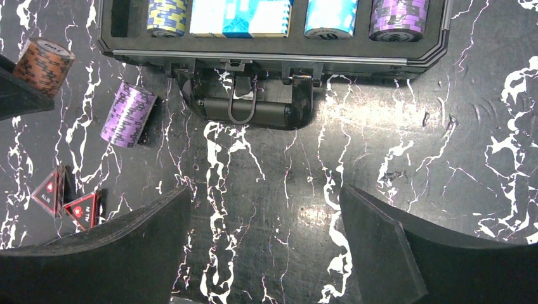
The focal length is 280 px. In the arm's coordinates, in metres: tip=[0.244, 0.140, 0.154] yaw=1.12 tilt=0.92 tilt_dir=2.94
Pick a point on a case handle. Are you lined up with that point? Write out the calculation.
Case handle: at (244, 107)
Spot straight below the gripper: (308, 174)
Gap right in the picture ≈ -0.060 m
Gap up in the picture ≈ 0.068 m
Picture right, in the arm's axes = (cos(yaw), sin(yaw)) = (cos(1.12), sin(1.12)) = (0.436, 0.900)
Picture up, in the arm's axes = (-sin(yaw), cos(yaw)) = (-0.900, 0.436)
Move = gap right × picture right + gap up × picture up = -0.060 × (0.436, 0.900) + 0.068 × (-0.900, 0.436) = (-0.087, -0.024) m
Goal = tip + move = (0.244, 0.140) + (-0.087, -0.024) = (0.157, 0.116) m
Length of the move = √((-0.087)² + (-0.024)²) = 0.090 m
Lined up (within 0.02 m)? 0.090 ≥ 0.02, so no
